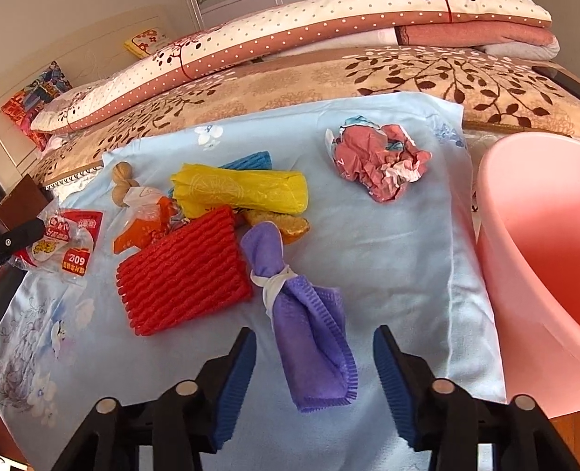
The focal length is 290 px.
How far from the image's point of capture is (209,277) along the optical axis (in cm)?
16.4

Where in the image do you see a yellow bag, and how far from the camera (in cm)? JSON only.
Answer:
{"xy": [242, 189], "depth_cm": 18.6}

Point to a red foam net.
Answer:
(180, 271)

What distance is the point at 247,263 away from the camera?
170mm

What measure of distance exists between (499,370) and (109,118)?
1028 millimetres

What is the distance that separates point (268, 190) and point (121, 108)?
2.733ft

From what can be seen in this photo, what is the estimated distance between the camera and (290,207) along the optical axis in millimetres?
197

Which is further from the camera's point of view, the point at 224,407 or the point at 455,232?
the point at 455,232

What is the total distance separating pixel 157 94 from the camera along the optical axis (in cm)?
68.7

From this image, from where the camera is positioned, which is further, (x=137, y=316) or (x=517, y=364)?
(x=137, y=316)

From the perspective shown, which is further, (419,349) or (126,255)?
(126,255)

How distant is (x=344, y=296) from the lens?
6.11 inches

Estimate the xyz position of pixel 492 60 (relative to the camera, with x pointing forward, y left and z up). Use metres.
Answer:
(0.364, -0.364, 0.345)

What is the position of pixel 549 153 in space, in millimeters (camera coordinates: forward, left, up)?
(165, -220, 79)

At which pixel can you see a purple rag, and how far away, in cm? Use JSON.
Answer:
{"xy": [306, 316], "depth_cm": 12.1}

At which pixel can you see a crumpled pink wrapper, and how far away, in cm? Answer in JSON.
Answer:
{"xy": [376, 161], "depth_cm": 19.0}

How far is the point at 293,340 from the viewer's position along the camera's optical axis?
11.4cm

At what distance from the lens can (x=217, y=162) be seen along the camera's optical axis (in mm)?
310

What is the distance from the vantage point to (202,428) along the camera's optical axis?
61 millimetres

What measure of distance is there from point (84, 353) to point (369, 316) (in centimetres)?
21.6

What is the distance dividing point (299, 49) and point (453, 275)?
23.73 inches
